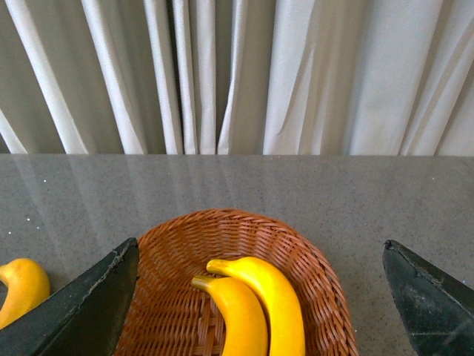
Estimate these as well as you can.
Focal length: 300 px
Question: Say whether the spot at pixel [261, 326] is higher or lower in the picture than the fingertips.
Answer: lower

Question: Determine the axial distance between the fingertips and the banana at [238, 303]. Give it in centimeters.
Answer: 11.1

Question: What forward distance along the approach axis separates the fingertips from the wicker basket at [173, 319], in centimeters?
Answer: 12.0

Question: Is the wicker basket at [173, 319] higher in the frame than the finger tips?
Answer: no

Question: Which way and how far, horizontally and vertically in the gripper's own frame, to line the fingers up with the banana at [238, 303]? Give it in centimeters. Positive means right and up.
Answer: [-0.7, -17.5]

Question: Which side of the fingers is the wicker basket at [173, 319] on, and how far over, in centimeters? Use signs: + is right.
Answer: -7.6

